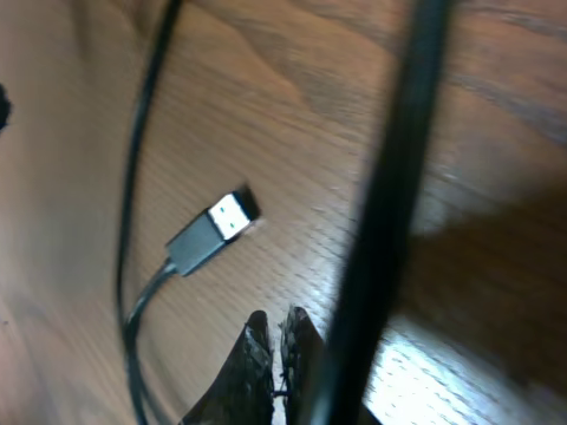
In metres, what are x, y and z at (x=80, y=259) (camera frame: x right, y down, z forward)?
(-0.111, 0.026, 0.204)

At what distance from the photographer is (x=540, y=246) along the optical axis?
0.268 ft

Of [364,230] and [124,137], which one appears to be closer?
[364,230]

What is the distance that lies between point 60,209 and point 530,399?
8.87 inches

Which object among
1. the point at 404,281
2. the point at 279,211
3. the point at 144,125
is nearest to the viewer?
the point at 404,281

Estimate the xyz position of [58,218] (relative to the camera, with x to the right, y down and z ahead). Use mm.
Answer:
(-130, 4, 216)

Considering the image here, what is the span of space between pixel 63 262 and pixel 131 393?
87mm

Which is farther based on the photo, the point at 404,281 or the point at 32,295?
the point at 32,295

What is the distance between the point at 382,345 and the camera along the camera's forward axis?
105 millimetres

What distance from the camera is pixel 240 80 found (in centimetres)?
12.5

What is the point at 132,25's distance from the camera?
0.509 feet

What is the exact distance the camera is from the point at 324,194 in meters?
0.11

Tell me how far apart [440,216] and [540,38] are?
4.1 centimetres

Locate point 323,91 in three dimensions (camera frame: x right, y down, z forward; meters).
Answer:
(0.011, -0.034, 0.107)

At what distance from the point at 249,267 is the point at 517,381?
3.16 inches

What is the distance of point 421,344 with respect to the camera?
9.9 centimetres

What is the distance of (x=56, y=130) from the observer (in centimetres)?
20.6

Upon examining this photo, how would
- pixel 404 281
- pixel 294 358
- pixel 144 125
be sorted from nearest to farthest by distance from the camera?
1. pixel 294 358
2. pixel 404 281
3. pixel 144 125

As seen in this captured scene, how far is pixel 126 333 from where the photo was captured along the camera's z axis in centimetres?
18.4

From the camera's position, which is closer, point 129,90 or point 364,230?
point 364,230

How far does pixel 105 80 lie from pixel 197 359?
0.425ft

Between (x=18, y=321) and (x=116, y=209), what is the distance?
17.6cm

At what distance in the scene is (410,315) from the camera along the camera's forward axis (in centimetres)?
10.0
